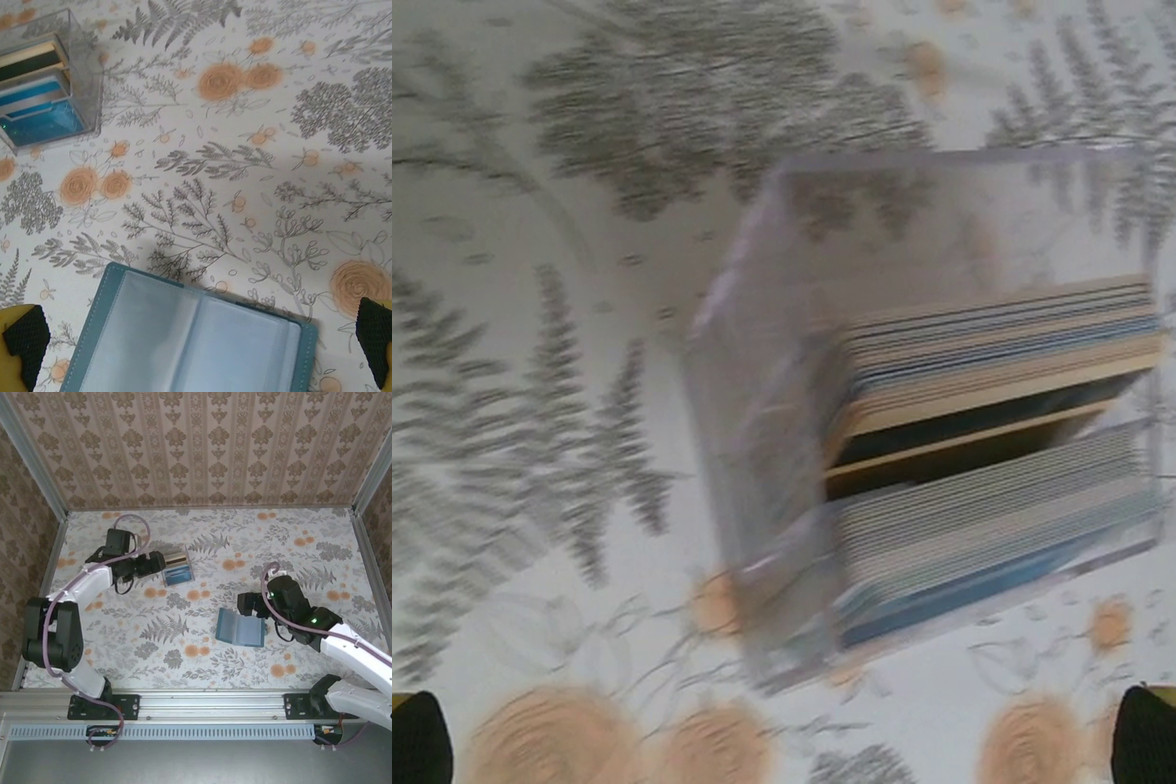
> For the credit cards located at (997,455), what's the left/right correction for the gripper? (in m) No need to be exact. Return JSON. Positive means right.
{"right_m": 0.05}
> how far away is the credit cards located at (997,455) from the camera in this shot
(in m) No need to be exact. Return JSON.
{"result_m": 0.17}
